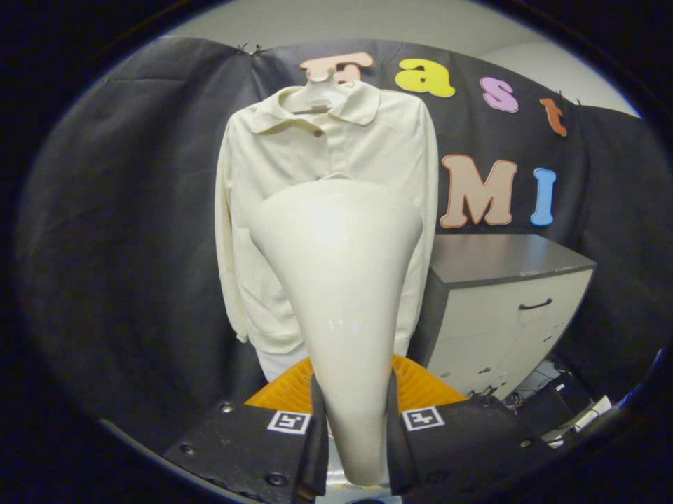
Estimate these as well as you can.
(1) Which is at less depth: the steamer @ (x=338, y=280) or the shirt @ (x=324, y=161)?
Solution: the steamer
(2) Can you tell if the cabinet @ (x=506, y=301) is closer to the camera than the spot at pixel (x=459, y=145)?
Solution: yes
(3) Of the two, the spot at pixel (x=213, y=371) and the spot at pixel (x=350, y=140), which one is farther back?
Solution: the spot at pixel (x=213, y=371)
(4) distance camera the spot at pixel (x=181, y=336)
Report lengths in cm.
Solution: 50.8 cm
